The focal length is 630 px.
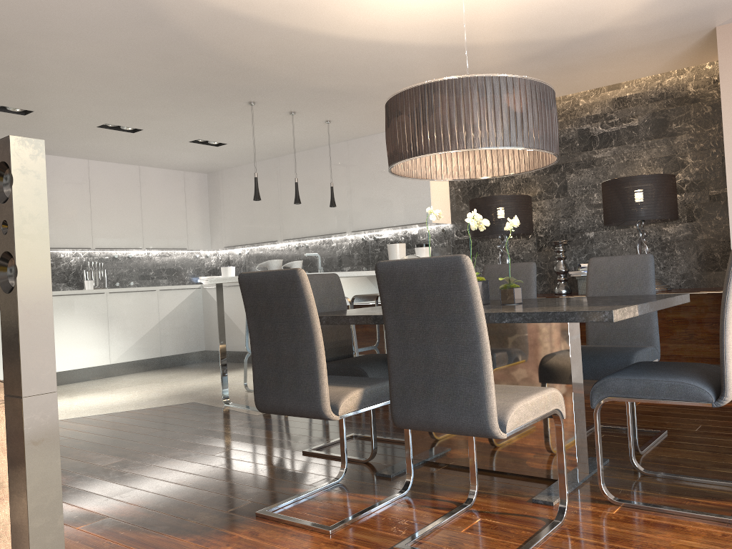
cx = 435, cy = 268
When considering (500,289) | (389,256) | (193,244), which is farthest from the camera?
(193,244)

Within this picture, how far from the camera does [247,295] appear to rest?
2.44m

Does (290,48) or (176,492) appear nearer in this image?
(176,492)

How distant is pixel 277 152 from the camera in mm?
7461

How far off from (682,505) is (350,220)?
5.28 m

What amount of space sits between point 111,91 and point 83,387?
3159 mm

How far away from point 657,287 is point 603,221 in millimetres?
949

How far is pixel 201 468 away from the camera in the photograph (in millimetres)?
3207

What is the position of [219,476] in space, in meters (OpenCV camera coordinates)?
(-1.05, 1.01, 3.05)

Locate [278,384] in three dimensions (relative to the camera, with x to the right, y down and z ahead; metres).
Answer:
(-0.60, 0.44, 2.40)

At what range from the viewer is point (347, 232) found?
7.10 meters

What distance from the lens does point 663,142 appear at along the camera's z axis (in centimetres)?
545

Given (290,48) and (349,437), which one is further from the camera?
(290,48)

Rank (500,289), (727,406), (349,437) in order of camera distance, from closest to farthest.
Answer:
(500,289), (349,437), (727,406)

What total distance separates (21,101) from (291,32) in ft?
8.54

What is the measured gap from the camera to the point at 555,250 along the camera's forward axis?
5.67 metres

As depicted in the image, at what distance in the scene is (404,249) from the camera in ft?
21.2

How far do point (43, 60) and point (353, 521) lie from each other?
375 centimetres

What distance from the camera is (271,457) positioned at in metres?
3.33

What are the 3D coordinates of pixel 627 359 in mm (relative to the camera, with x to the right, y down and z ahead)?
(911, 433, 2972)

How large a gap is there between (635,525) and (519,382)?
77 cm

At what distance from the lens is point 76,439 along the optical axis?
13.3 feet

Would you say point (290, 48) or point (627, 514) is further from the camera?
point (290, 48)
